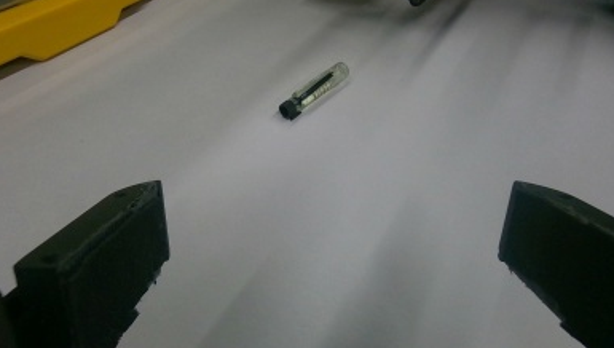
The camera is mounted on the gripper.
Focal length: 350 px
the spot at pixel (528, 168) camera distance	18.2 centimetres
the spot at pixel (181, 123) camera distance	17.6 centimetres
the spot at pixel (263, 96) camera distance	19.4 centimetres
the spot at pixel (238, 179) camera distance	16.0 centimetres
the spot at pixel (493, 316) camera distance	13.4 centimetres
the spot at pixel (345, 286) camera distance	13.5 centimetres
